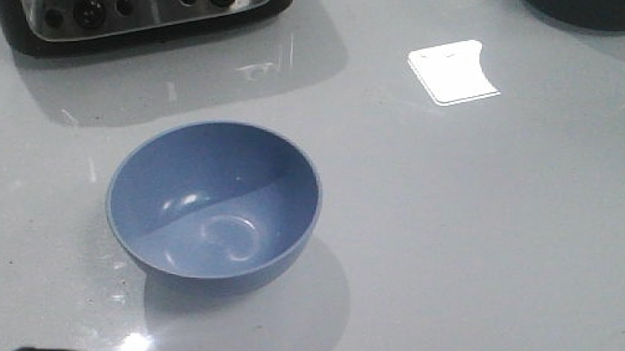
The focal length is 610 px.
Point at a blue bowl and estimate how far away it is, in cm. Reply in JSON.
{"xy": [214, 204], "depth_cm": 44.2}
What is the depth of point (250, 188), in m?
0.44
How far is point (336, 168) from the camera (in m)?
0.47
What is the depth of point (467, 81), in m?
0.53
